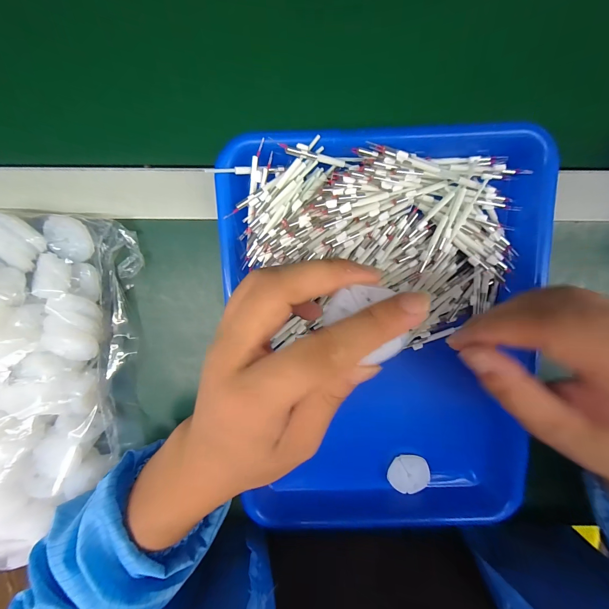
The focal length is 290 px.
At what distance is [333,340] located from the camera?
0.12 m

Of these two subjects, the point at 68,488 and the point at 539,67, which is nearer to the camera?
the point at 68,488

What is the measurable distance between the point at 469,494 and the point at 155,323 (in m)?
0.33

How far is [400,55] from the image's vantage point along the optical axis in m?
0.66

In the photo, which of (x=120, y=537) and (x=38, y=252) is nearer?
(x=120, y=537)

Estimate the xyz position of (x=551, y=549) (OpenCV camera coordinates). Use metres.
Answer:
(0.224, 0.223, 0.259)

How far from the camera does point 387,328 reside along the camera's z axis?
115mm

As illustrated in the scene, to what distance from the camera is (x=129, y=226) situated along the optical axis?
0.24m

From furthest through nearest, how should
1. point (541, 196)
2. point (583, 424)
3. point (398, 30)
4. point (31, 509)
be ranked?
point (398, 30) > point (31, 509) > point (541, 196) > point (583, 424)

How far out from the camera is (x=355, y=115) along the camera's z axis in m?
0.75

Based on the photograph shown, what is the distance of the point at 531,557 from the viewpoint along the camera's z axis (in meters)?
0.25

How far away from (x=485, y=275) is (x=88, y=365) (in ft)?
1.09

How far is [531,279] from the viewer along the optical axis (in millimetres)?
222

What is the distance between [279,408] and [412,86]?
0.84 metres

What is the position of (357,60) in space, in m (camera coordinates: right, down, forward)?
(0.127, -0.581, 0.680)

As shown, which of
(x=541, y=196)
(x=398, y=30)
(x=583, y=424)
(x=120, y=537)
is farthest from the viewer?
(x=398, y=30)

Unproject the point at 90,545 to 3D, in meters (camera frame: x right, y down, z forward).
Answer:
(-0.139, 0.157, 0.185)

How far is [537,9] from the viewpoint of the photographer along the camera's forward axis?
0.51 m

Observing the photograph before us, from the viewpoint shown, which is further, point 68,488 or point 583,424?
point 68,488

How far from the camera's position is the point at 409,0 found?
1.954 feet

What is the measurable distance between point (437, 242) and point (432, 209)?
0.03 metres

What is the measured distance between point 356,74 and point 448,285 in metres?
0.72

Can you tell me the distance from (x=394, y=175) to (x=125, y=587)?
0.33 metres
